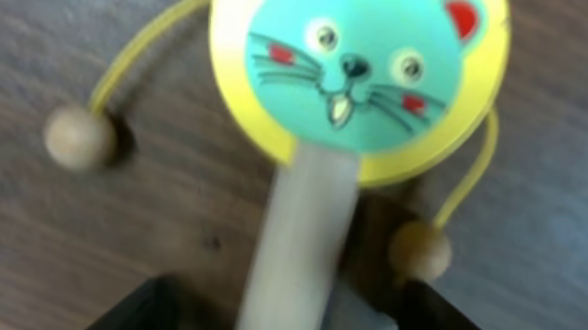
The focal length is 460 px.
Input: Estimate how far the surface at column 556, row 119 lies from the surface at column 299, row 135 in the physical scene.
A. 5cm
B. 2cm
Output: A
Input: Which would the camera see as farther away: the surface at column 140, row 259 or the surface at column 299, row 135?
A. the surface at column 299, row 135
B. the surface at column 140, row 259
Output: B
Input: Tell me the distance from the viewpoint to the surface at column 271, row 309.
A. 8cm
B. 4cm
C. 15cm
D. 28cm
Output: A
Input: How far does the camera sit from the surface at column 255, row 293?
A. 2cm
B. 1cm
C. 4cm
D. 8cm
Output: D
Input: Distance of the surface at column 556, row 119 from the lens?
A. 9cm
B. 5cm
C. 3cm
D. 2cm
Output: A
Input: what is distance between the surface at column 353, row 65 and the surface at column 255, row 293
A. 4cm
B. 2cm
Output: A
